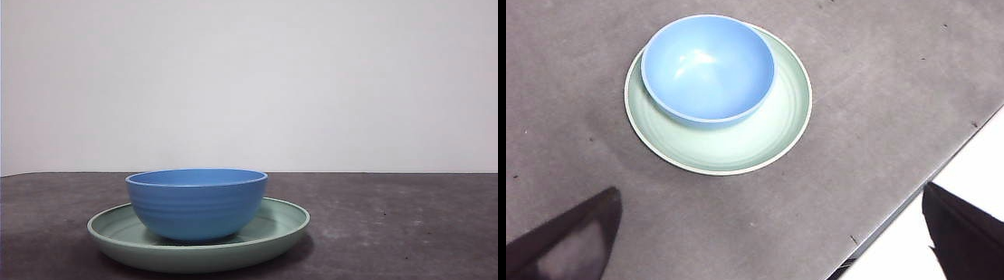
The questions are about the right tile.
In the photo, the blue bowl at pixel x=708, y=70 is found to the left of the gripper.
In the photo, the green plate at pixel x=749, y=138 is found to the left of the gripper.
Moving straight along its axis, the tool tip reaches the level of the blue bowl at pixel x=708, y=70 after 14.1 in.
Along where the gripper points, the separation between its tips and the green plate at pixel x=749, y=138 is 11.5 in.
